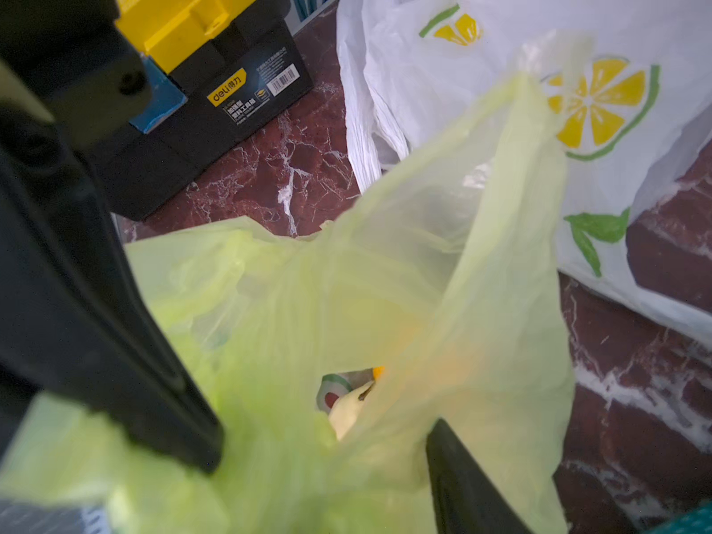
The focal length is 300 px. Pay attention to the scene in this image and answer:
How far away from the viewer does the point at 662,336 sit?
24.3cm

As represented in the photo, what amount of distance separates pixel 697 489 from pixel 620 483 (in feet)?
0.145

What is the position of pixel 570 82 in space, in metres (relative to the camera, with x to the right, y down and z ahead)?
(0.126, -0.101, 0.179)

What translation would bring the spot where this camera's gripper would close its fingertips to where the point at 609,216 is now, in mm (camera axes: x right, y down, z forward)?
(166, -80, 102)

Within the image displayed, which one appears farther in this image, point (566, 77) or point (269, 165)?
point (269, 165)

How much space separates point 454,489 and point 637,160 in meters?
0.214

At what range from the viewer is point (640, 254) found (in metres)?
0.260

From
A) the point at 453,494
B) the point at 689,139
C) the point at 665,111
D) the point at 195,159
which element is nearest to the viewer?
the point at 453,494

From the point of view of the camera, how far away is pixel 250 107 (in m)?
0.386

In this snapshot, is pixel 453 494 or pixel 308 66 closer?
pixel 453 494

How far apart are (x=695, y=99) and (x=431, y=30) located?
7.49 inches

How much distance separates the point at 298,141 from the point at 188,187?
0.594ft

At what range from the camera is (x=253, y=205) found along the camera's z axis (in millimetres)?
395

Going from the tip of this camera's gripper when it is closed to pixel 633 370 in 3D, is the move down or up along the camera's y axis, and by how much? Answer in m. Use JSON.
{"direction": "down", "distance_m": 0.027}

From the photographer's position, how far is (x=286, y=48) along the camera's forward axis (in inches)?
13.84

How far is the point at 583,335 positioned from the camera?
0.258m

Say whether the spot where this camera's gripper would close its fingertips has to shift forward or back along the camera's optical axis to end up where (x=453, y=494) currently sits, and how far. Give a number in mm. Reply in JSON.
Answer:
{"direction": "back", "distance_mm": 23}

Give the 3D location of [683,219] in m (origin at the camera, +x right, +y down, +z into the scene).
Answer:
(0.274, -0.037, 0.257)

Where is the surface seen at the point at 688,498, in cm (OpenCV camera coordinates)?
(23.2, 15.1, 21.8)

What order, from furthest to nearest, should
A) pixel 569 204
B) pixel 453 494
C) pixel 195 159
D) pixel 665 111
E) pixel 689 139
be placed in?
pixel 195 159 → pixel 689 139 → pixel 569 204 → pixel 665 111 → pixel 453 494

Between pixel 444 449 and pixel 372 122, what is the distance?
0.999 ft

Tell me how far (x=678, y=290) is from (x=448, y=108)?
230mm

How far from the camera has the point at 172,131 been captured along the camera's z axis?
1.162 ft

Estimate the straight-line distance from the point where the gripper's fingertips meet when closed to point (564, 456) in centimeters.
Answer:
23.8

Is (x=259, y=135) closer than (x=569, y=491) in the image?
No

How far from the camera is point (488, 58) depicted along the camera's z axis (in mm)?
230

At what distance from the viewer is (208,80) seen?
0.334m
